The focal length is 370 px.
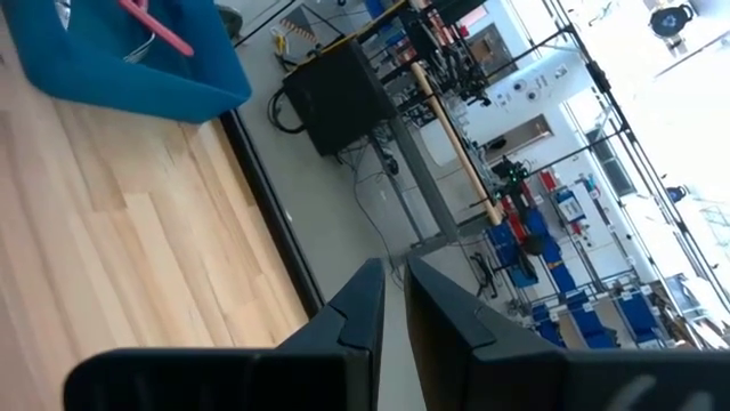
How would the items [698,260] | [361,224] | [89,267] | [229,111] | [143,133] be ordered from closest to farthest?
[89,267] < [143,133] < [229,111] < [361,224] < [698,260]

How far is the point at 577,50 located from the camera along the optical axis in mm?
3113

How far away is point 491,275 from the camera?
13.563 feet

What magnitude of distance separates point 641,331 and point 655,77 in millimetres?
2485

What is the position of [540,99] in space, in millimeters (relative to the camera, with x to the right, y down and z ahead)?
(1731, -1044, 3565)

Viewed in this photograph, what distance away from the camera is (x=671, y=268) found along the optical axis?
11.667 ft

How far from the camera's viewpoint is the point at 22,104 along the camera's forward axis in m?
0.266

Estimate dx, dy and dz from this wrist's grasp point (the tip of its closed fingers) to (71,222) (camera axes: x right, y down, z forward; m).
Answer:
(-0.217, -0.008, 0.149)

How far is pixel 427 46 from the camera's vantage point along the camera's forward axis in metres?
2.841

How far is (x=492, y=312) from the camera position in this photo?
7.1 centimetres

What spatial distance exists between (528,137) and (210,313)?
393.5 cm

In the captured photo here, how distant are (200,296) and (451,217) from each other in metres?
2.438

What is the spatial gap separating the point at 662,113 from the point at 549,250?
1633 mm

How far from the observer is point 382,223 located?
2.979 meters

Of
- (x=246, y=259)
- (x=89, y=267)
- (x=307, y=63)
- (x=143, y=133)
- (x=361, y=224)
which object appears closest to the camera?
(x=89, y=267)

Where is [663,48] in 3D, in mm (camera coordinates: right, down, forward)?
(2716, -1430, 3289)

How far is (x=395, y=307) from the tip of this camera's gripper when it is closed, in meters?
2.568

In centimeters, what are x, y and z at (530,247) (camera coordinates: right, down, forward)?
(176.9, 41.9, 385.0)

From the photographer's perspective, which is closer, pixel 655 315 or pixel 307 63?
pixel 307 63

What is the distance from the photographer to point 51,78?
0.271 meters

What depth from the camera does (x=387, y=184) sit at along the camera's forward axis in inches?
132.10

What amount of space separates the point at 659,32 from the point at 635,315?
8.842ft

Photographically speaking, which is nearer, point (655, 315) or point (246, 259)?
point (246, 259)

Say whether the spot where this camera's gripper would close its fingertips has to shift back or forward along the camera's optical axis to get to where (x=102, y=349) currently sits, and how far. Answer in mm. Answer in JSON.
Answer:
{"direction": "forward", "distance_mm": 131}

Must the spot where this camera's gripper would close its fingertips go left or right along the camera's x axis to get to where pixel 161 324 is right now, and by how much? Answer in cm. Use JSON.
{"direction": "left", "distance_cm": 16.4}

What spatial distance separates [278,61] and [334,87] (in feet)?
2.042
